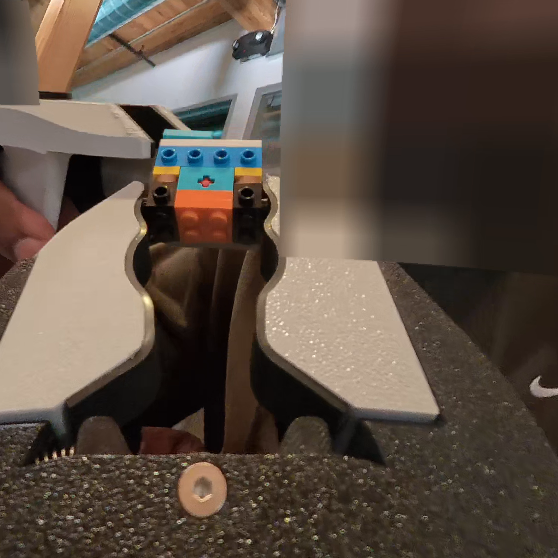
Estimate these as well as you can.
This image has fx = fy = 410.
depth to the spot at column 541, row 320	25.6 cm
less depth (the spot at column 149, row 463 vs the spot at column 112, row 269)	the spot at column 149, row 463
shallower of the spot at column 135, row 398 and the spot at column 108, row 186	the spot at column 135, row 398
